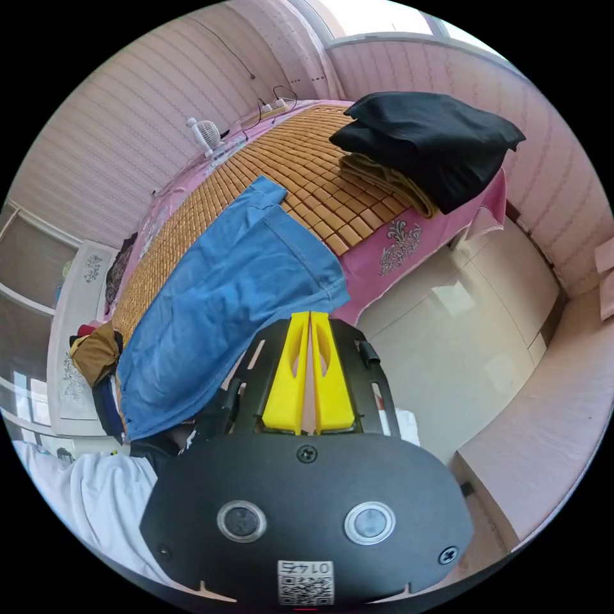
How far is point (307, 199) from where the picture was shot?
283 mm

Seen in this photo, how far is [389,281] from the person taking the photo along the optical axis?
37.9 centimetres

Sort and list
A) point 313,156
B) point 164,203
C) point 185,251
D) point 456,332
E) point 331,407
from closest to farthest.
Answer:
point 331,407 → point 313,156 → point 185,251 → point 456,332 → point 164,203

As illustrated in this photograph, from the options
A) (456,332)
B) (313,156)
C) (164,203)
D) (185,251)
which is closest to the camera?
(313,156)

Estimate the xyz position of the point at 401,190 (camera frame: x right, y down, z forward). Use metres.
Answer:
(0.135, -0.180, 0.208)

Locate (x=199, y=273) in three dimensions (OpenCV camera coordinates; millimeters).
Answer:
(-239, -86, 343)

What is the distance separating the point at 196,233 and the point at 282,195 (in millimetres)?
292

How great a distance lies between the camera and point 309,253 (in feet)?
0.81

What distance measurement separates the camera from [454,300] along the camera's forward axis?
0.54 m

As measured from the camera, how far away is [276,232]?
282mm

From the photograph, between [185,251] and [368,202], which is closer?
[368,202]

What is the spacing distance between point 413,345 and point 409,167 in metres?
0.56

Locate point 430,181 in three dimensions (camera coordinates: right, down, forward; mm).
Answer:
(146, -157, 151)

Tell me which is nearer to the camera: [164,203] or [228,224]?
[228,224]

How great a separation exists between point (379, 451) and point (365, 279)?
0.28m

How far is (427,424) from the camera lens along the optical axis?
0.47 meters

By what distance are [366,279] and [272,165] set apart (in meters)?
0.39

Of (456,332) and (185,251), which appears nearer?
(185,251)

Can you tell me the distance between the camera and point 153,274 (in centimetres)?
50.4

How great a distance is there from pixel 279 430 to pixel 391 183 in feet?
1.03

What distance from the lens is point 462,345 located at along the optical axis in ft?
1.62

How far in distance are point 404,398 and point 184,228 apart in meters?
0.94

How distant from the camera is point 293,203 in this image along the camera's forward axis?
29.4cm
